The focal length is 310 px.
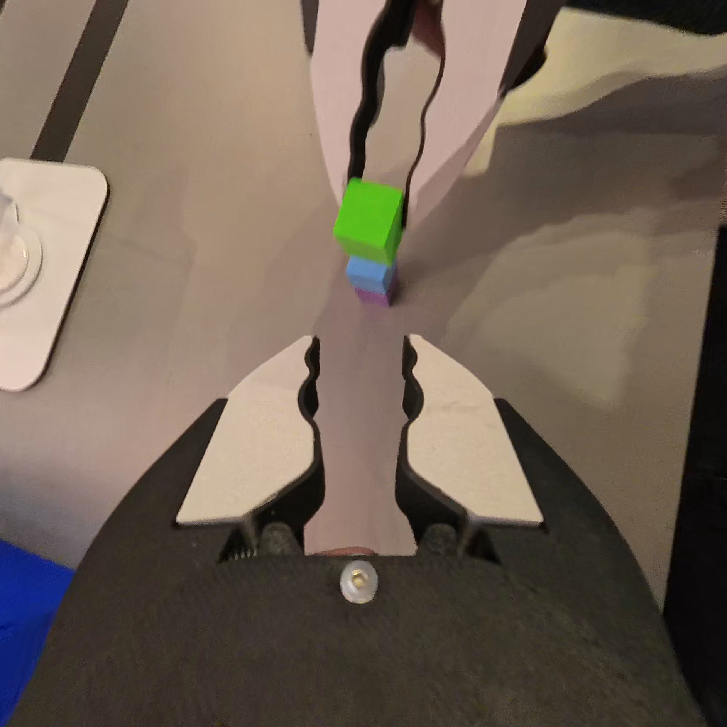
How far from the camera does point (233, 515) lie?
0.062 metres

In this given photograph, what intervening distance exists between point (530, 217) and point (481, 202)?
0.038 m

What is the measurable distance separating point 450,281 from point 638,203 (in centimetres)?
13.9

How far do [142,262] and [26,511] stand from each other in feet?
0.778

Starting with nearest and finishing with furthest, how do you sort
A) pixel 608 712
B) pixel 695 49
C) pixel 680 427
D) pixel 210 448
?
pixel 608 712
pixel 210 448
pixel 680 427
pixel 695 49

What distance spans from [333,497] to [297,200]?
245 mm

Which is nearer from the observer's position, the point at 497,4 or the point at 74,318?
the point at 497,4

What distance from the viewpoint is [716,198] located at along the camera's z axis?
0.699ft

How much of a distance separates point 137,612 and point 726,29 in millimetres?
452

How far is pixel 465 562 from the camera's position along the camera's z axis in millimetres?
51

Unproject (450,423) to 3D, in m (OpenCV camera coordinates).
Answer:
(0.023, 0.016, 0.083)

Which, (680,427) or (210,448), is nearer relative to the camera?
(210,448)

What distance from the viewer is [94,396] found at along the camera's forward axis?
27.1cm

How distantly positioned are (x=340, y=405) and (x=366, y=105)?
0.175m

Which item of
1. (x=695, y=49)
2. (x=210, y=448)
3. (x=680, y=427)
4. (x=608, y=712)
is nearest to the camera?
(x=608, y=712)

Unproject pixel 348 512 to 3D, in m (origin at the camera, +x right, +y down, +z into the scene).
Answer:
(-0.011, 0.107, 0.222)

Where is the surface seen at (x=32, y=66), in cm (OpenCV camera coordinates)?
(-37.5, -33.6, 35.2)

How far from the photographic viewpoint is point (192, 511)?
6.2cm

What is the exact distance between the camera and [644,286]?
21.2 cm

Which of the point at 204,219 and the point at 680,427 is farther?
the point at 204,219

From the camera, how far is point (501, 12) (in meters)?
0.101

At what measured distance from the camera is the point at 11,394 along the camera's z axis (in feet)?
0.941

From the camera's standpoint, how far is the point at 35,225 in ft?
1.012
